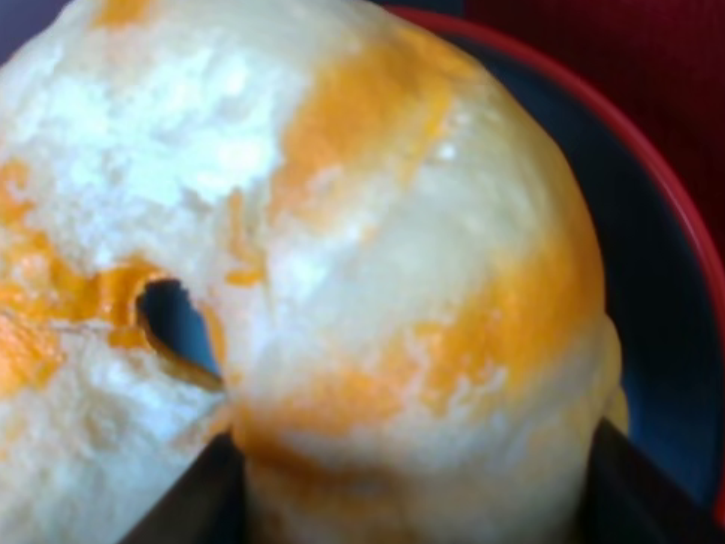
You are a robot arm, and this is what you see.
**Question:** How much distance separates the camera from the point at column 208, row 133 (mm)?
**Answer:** The camera is 96 millimetres from the point at column 208, row 133.

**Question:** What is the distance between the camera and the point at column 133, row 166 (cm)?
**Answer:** Depth: 10.0 centimetres.

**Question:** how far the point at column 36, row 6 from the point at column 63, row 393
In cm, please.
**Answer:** Roughly 12.8 centimetres.

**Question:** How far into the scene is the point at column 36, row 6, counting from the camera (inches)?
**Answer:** About 8.5 inches.

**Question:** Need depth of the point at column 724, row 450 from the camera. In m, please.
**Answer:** It's about 0.157 metres away.

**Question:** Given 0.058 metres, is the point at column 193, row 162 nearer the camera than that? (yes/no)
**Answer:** No

